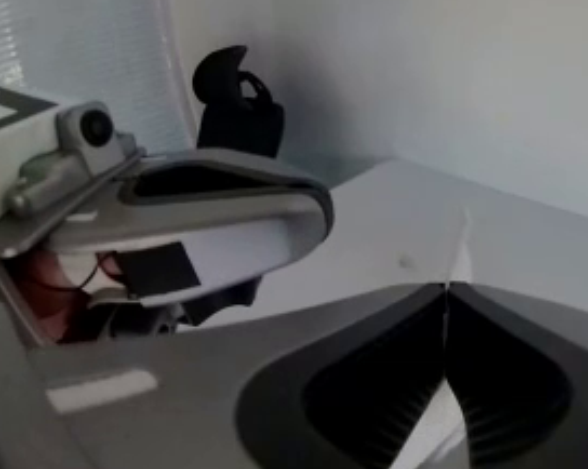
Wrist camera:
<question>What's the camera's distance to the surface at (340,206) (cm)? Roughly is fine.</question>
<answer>around 67 centimetres</answer>
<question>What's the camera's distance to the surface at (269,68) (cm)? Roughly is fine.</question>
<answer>around 102 centimetres</answer>
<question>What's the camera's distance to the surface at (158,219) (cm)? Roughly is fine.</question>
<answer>around 12 centimetres</answer>
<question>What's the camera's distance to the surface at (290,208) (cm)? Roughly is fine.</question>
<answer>around 12 centimetres</answer>
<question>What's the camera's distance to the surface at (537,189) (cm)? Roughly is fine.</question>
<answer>around 47 centimetres</answer>
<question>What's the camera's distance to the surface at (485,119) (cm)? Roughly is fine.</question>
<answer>around 49 centimetres</answer>
